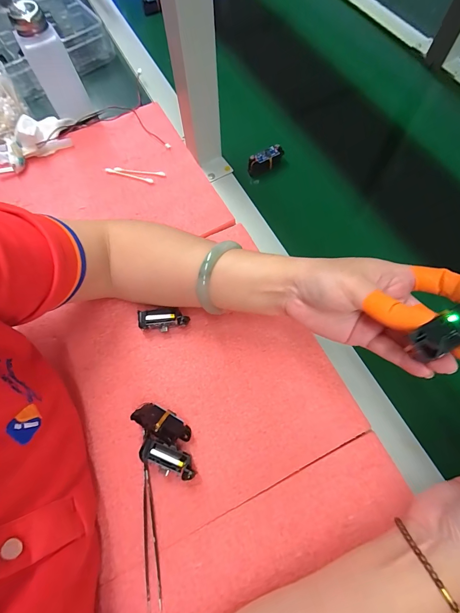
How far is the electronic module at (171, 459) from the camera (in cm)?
27.2
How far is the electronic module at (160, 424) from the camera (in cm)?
27.9
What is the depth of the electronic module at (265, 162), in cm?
42.1
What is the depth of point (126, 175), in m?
0.408
